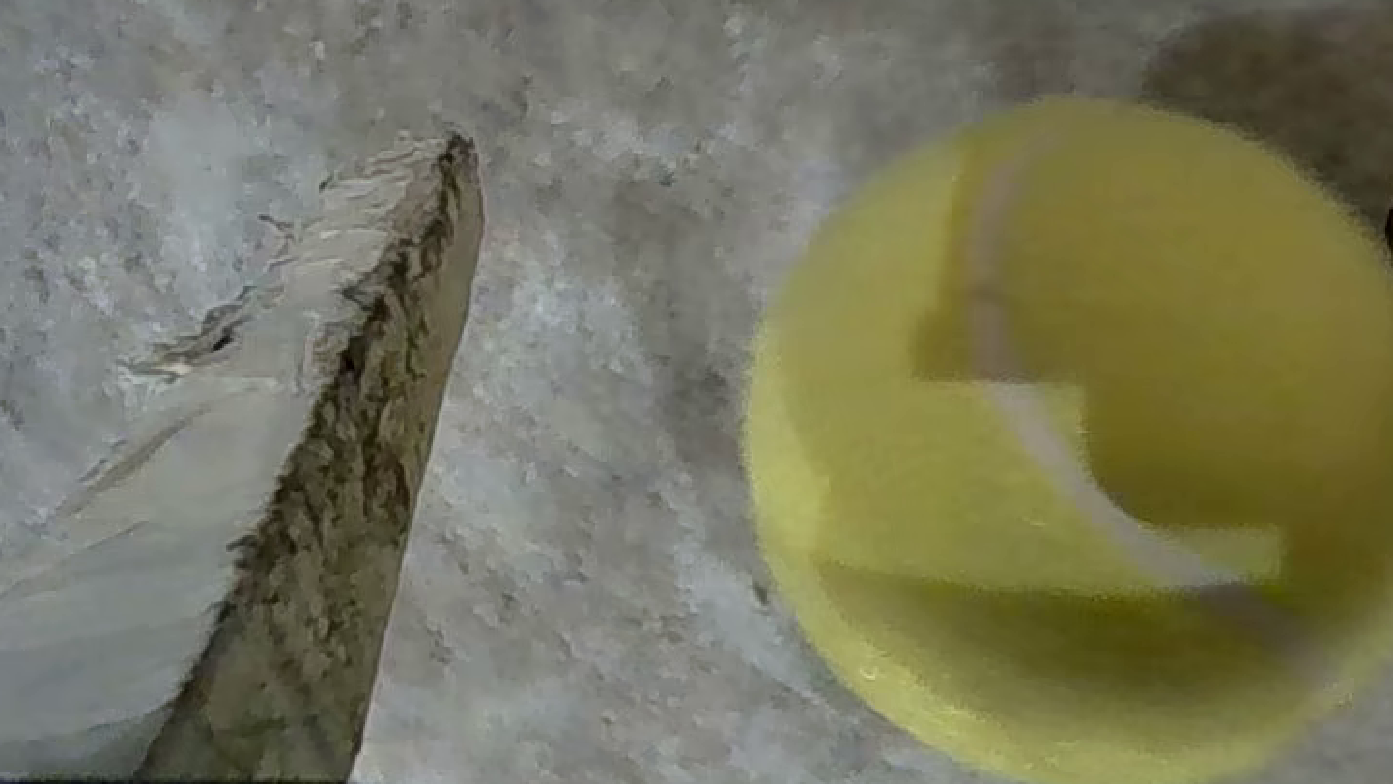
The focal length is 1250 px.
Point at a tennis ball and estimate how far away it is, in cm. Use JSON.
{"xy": [1100, 437], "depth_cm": 10.2}
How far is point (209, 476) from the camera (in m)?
0.081
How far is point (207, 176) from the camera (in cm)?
20.1
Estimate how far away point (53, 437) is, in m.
0.248
